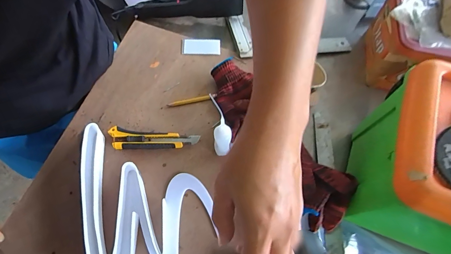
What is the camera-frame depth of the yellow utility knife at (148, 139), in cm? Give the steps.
Edge pixels: (107, 131), (198, 141)
True span parallel to the image plane: about 16.9 cm
Apparent span = sqrt((198 - 107)^2 + (141 - 131)^2) = 92 px
Focal length: about 270 px
Depth = focal length * true span / apparent span = 270 * 16.9 / 92 = 49.6 cm
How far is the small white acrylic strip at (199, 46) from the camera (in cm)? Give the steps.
Edge pixels: (182, 47), (220, 47)
True span parallel to the image plane: about 8.3 cm
Apparent span = 220 - 182 = 38 px
Depth = focal length * true span / apparent span = 270 * 8.3 / 38 = 59.0 cm
